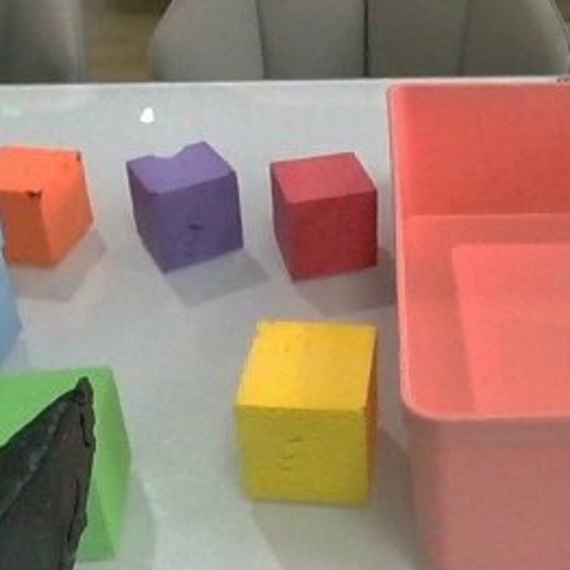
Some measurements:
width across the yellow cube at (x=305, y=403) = 6 centimetres
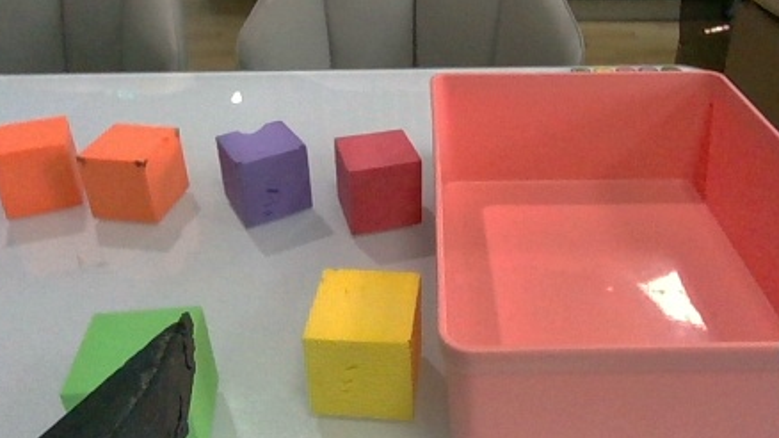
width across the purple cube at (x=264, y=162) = 7 centimetres
